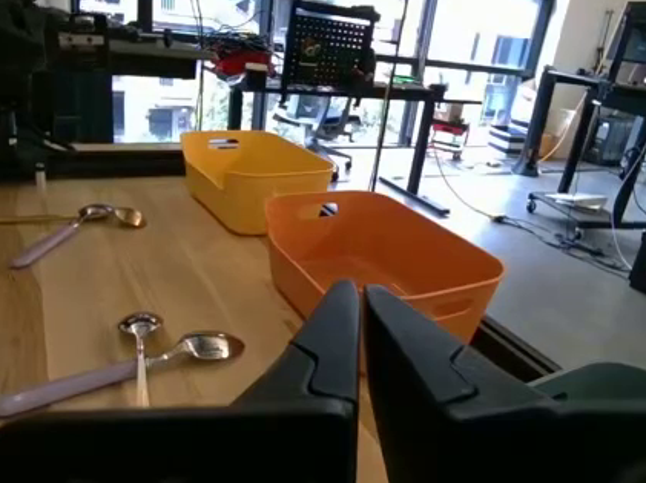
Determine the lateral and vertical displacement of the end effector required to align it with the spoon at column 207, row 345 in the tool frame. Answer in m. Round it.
0.10 metres left, 0.17 metres down
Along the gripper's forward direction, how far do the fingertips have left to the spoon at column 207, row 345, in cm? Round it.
approx. 22 centimetres
